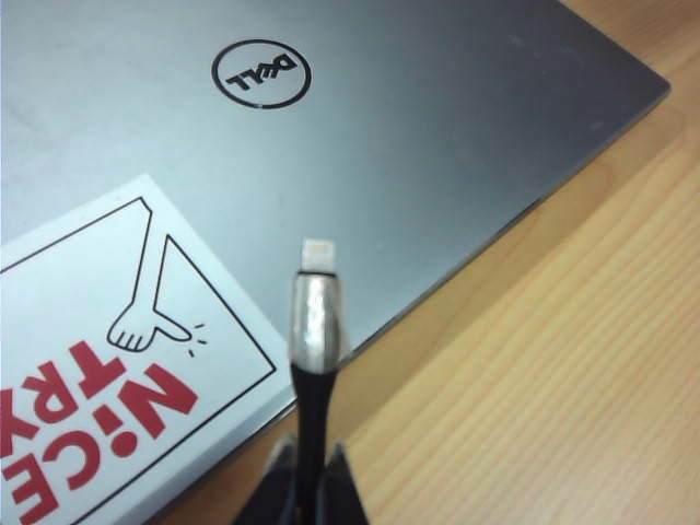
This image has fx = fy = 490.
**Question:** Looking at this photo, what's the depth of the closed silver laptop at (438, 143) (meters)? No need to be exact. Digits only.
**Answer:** 0.20

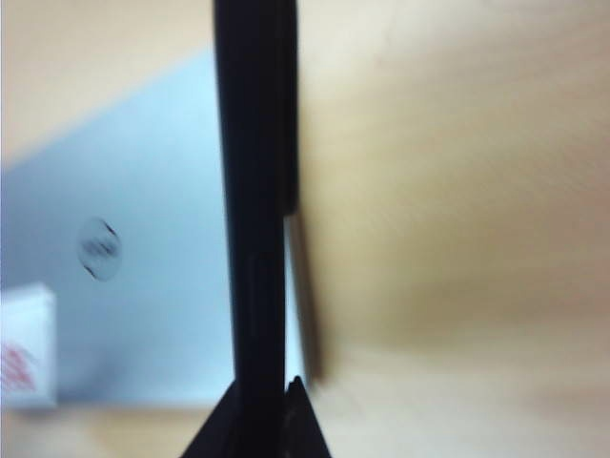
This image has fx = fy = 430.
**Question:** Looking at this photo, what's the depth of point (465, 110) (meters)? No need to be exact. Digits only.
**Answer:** 0.21

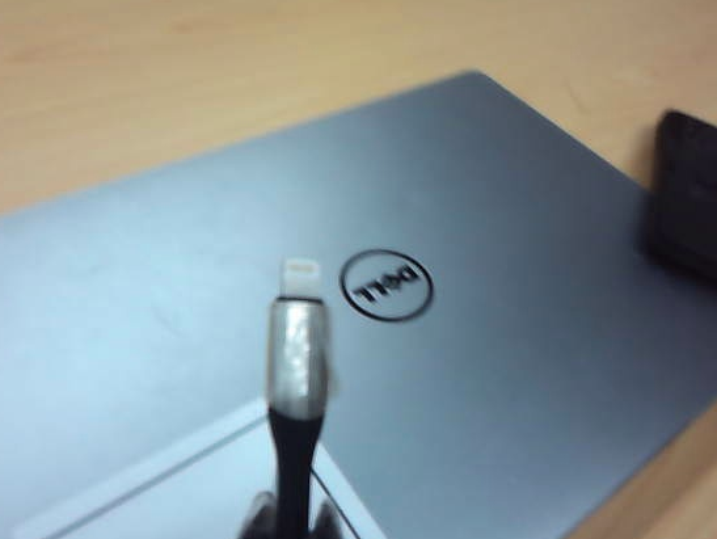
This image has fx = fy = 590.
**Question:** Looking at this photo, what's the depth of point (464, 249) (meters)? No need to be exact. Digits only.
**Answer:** 0.27

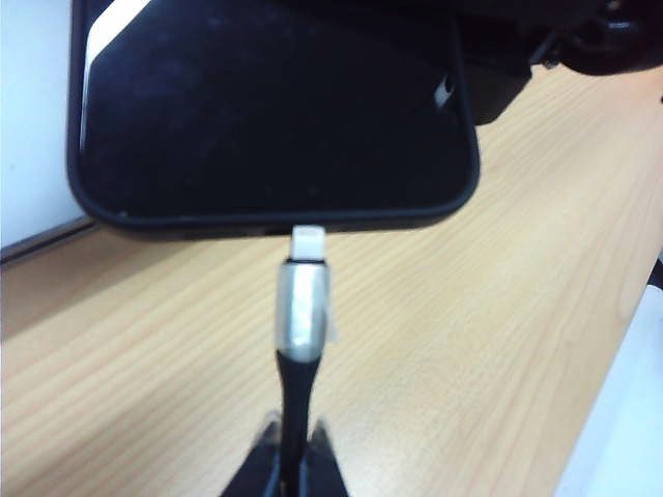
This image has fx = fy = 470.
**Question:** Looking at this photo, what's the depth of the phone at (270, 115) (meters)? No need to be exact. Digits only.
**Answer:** 0.09

